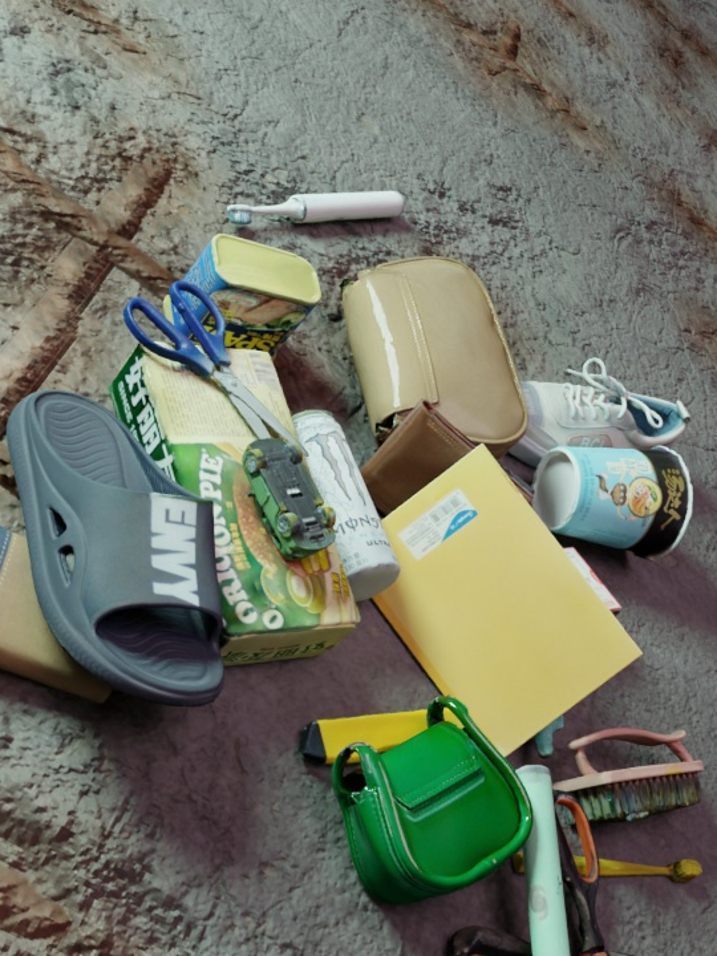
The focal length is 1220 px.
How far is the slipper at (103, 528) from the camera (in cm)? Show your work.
Opposite edges: (96, 402), (152, 701)
Real size across the view ≈ 19.5 cm
Apparent size = √((152 - 96)² + (701 - 402)²) = 304 px
Depth = focal length × real size / apparent size = 1220 × 19.5 / 304 = 78.3 cm
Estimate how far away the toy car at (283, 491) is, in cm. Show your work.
Opposite edges: (257, 439), (315, 553)
Real size across the view ≈ 8.9 cm
Apparent size = √((315 - 257)² + (553 - 439)²) = 128 px
Depth = focal length × real size / apparent size = 1220 × 8.9 / 128 = 84.8 cm
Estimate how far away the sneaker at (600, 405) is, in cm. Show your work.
Opposite edges: (510, 449), (687, 421)
Real size across the view ≈ 17.6 cm
Apparent size = √((687 - 510)² + (449 - 421)²) = 179 px
Depth = focal length × real size / apparent size = 1220 × 17.6 / 179 = 120.0 cm
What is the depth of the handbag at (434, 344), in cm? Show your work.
Opposite edges: (380, 264), (380, 443)
Real size across the view ≈ 15.9 cm
Apparent size = 443 - 264 = 179 px
Depth = focal length × real size / apparent size = 1220 × 15.9 / 179 = 108.4 cm
